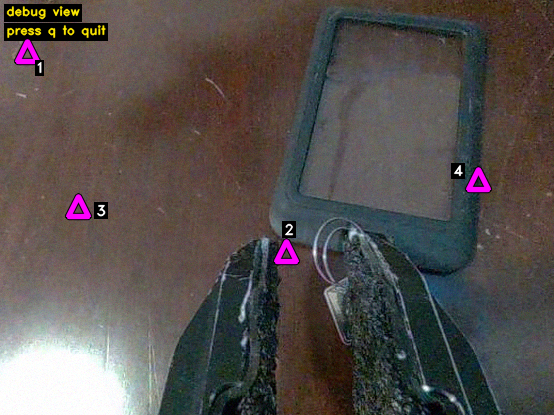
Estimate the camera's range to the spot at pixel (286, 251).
14.0 cm

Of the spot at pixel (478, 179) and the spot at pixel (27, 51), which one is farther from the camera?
the spot at pixel (27, 51)

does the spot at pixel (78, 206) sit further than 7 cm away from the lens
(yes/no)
yes

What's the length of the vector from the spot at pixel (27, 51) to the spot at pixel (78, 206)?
8.3 cm

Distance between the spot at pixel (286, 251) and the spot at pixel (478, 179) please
6.8 cm

